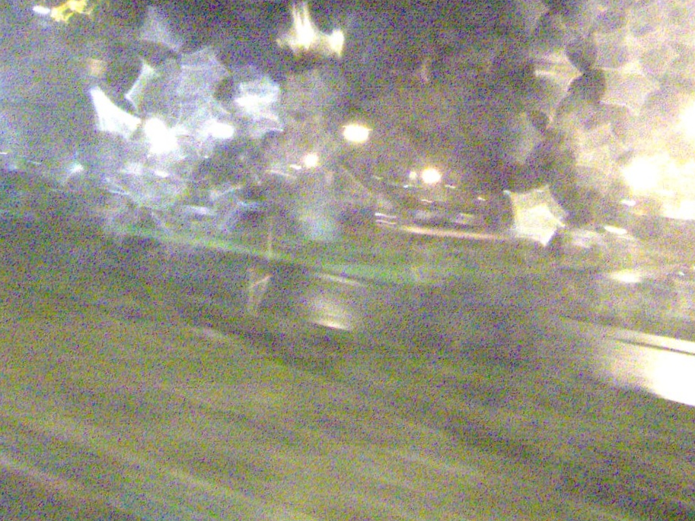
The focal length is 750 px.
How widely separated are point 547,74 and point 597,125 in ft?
161

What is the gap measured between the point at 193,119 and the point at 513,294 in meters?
15.3

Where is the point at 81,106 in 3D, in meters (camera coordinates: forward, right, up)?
(7.15, -2.55, 1.43)

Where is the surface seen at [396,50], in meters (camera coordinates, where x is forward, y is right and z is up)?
(12.21, 0.81, 3.34)

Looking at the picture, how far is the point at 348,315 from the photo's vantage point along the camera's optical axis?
9.18 meters

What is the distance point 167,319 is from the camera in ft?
24.6

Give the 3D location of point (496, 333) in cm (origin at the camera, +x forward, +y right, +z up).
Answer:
(925, 182, -85)

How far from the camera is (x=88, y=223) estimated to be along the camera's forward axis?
15.3m

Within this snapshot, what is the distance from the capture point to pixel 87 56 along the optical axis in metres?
7.10

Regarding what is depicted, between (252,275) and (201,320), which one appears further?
(252,275)

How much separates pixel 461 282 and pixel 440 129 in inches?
533

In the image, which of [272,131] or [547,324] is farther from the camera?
[272,131]

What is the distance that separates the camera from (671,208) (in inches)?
2355

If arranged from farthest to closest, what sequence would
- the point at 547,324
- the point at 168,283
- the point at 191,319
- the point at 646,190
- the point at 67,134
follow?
the point at 646,190, the point at 547,324, the point at 168,283, the point at 191,319, the point at 67,134

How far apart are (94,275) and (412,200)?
1430 centimetres

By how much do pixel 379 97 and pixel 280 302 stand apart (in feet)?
55.9

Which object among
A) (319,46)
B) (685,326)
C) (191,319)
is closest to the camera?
(191,319)

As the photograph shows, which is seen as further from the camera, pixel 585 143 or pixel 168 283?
pixel 585 143

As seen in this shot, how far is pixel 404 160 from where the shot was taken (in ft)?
93.1

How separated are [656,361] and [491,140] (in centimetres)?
1652

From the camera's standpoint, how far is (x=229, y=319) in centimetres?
798

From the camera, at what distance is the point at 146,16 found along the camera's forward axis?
23718mm

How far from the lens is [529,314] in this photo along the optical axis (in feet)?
35.9
